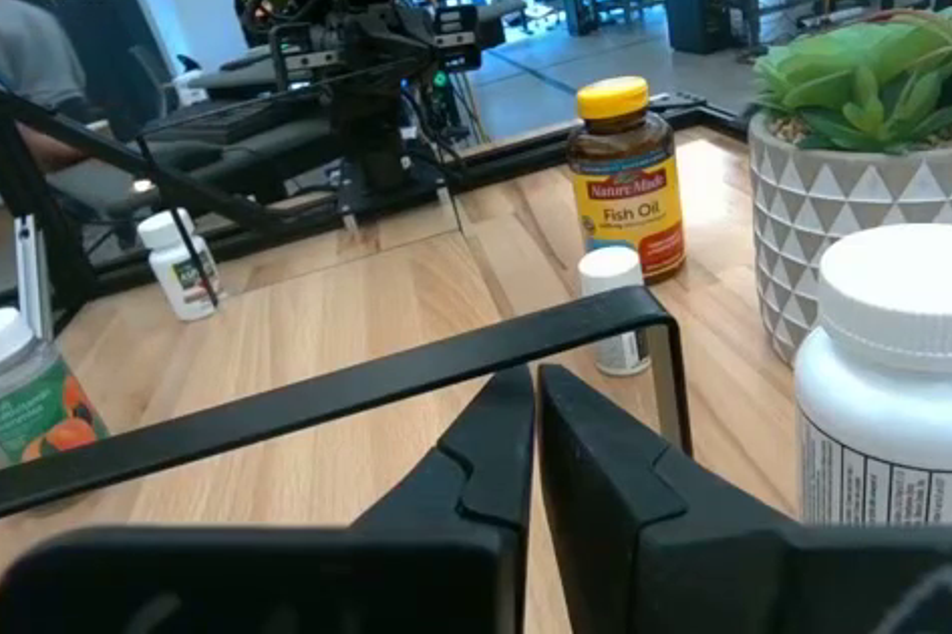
Prompt: If a person nudged the white cap at column 930, row 298 into line with the gripper, toward which side of the image would they nudge it?
[a] right
[b] left
Response: [b] left

Prompt: Horizontally speaking, does the potted green plant need to move left or right to be in the middle of the image?
[a] right
[b] left
Response: [b] left

Prompt: Which way do you shift the gripper sideways to widen the gap between it and the white-capped medicine bottle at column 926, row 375?
[a] left
[b] right
Response: [a] left

